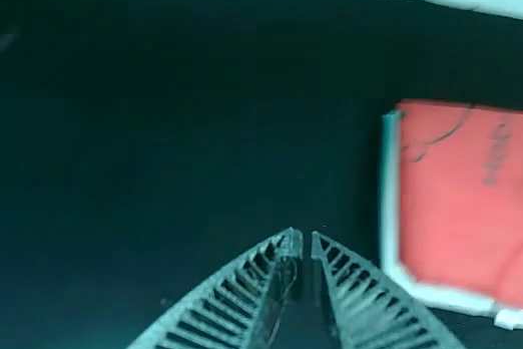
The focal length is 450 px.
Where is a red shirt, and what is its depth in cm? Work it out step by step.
Position in the image: (521, 190)
Edge pixels: (493, 317), (513, 111)
Size in pixels = √((513 − 493)² + (317 − 111)²) = 207 px
True size ≈ 15.4 cm
Depth = focal length × true size ÷ size in pixels = 450 × 15.4 ÷ 207 = 33.5 cm
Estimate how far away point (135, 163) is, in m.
0.371
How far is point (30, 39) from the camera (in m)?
0.404
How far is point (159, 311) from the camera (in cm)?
33.4
